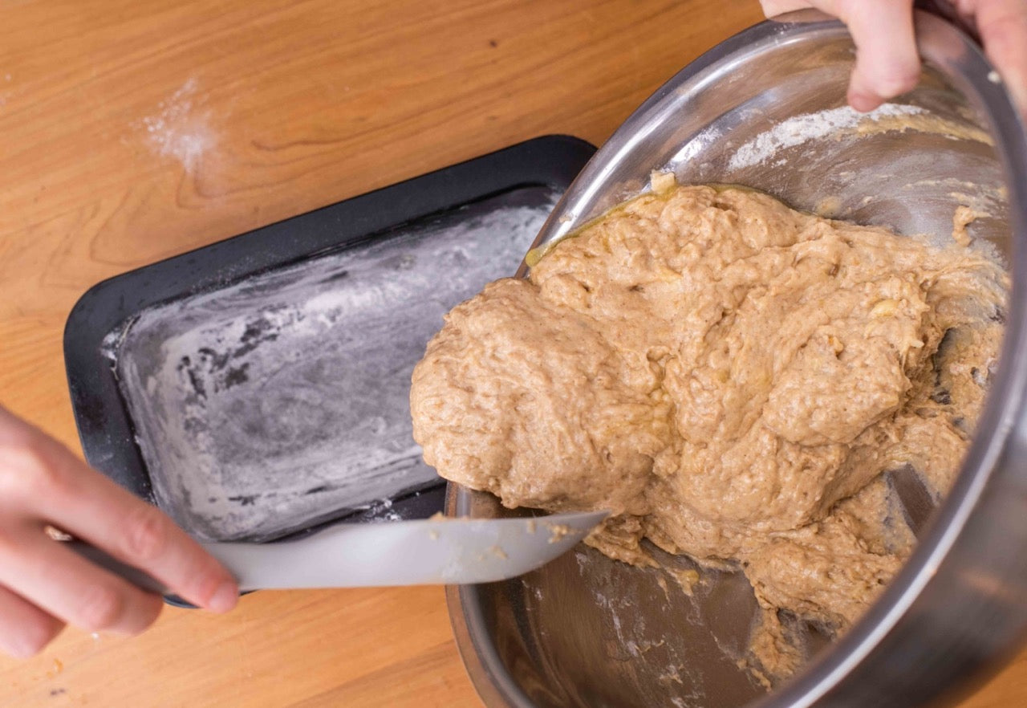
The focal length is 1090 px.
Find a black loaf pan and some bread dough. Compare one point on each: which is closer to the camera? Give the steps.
Black loaf pan: pixel (216, 370), depth: about 57.1 cm
Bread dough: pixel (723, 389), depth: about 43.9 cm
Depths: 43.9 < 57.1
Closer to the camera: bread dough
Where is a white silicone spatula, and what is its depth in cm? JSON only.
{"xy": [391, 553], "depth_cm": 38.6}
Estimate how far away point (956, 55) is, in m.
0.371
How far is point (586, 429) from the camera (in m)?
0.441
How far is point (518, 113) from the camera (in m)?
0.588
